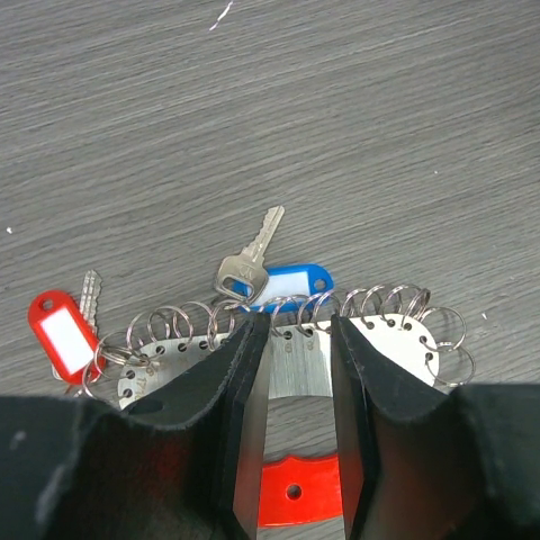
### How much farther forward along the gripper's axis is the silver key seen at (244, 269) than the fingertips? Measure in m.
Looks like 0.059 m.

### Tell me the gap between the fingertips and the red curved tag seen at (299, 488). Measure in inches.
About 3.7 in.

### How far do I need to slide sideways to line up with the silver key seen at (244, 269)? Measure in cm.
Looks like 2.8 cm left.

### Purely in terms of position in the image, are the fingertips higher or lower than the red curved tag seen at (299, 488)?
The fingertips are higher in the image.

